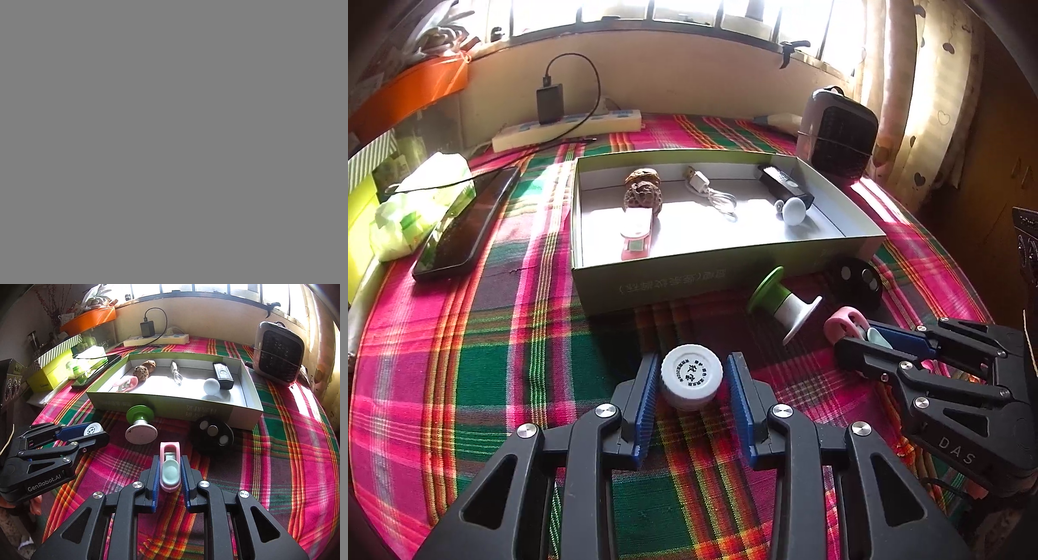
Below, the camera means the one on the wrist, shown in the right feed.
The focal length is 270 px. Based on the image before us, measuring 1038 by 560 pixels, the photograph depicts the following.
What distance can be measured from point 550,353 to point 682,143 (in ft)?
1.104

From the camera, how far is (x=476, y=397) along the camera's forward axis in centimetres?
9.8

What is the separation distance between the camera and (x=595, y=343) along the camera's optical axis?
13.3cm

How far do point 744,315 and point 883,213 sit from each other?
0.325 metres

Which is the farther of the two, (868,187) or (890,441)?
(868,187)

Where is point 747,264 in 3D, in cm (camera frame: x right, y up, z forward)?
(3.1, 1.6, 15.0)

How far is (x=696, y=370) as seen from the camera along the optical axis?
0.365 feet

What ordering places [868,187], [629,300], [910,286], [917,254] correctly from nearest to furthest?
[629,300] < [910,286] < [917,254] < [868,187]

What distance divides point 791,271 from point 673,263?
0.290 feet

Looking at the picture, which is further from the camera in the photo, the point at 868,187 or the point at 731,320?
the point at 868,187

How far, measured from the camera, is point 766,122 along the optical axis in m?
0.468

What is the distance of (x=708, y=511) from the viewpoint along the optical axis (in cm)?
8.6

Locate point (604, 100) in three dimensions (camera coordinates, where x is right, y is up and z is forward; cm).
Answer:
(-15.2, 33.0, 34.8)

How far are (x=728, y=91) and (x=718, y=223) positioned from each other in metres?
0.460

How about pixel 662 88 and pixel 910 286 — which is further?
pixel 662 88

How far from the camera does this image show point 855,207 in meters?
0.212

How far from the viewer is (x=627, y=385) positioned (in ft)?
0.312

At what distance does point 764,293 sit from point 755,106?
568mm

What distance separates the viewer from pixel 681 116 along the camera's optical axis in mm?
461

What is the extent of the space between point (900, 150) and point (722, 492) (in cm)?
99.5

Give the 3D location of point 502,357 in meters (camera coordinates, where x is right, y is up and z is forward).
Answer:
(-0.106, -0.036, 0.117)

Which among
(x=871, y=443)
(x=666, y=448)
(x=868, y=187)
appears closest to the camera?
(x=871, y=443)

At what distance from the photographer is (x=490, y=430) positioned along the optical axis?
0.297 ft
